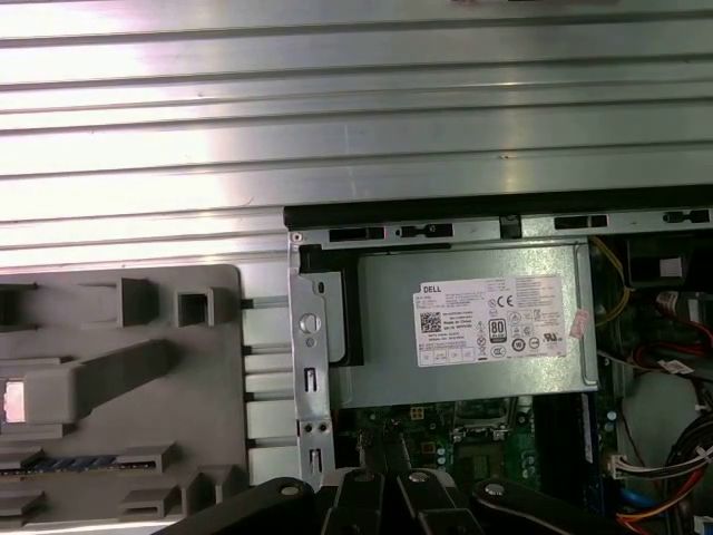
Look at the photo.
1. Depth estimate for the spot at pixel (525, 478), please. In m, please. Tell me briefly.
Approximately 0.362 m.
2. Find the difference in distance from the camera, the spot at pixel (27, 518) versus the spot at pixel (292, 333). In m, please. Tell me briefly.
The spot at pixel (27, 518) sits 0.138 m further back.
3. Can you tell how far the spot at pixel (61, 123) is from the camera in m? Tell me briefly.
Maybe 0.383 m.
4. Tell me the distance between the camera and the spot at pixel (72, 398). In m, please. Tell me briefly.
It's 0.232 m away.
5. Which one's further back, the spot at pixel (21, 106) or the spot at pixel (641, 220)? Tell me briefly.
The spot at pixel (21, 106) sits farther back.
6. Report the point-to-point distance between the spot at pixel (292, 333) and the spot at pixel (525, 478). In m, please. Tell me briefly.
Roughly 0.269 m.
